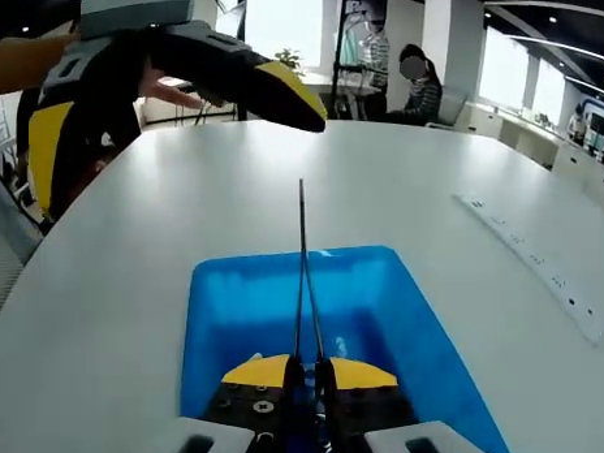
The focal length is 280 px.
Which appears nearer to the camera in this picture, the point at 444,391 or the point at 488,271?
the point at 444,391

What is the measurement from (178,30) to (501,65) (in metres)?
5.298

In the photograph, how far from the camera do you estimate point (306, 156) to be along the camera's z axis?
1.496 feet

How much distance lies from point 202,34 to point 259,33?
3867 mm

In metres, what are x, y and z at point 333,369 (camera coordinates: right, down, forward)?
(0.012, 0.054, 0.094)

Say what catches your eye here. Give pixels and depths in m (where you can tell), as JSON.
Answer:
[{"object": "tweezers", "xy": [302, 228]}, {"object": "container", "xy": [414, 320], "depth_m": 0.137}]

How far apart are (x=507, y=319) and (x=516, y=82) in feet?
18.053

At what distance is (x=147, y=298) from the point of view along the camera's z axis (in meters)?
0.189

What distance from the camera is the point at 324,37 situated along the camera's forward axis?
10.431 feet

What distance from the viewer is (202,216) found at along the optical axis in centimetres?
29.0

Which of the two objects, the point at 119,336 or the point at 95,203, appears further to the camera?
the point at 95,203

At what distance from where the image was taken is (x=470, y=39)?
276.9cm

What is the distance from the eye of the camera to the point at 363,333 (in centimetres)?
17.1

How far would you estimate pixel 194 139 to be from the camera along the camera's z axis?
1.773 feet

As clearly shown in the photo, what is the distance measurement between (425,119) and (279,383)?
2.208 meters

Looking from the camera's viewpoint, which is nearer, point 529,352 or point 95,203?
point 529,352

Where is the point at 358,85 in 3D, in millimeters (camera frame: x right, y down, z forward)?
(448, -1150, 1995)

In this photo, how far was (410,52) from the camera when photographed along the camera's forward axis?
1.602 meters
